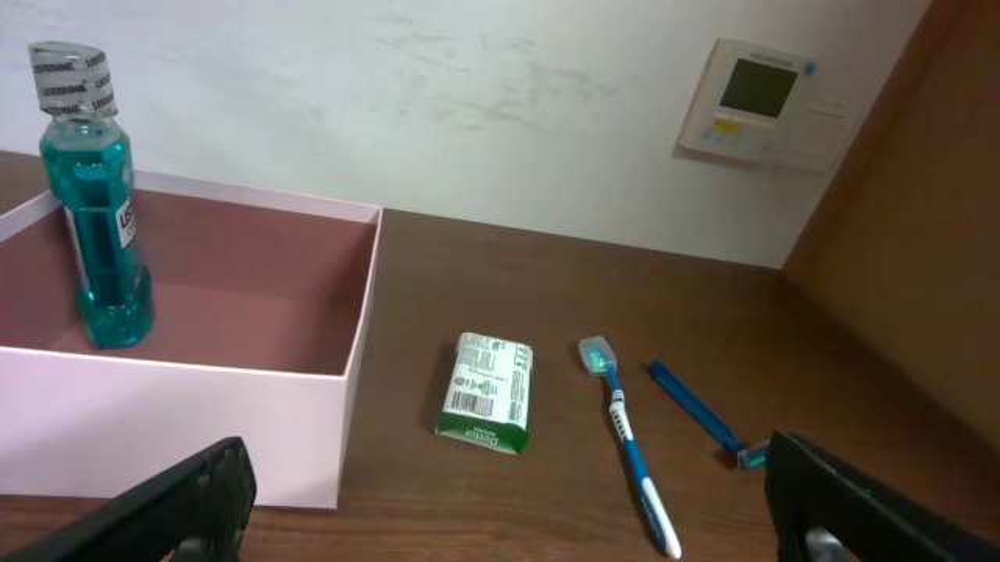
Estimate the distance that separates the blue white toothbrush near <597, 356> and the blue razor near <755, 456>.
13.1 cm

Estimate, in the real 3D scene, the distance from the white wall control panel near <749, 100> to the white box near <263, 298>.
56.3 cm

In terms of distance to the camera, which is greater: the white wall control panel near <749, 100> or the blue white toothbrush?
the white wall control panel

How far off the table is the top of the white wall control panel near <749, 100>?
25.6 cm

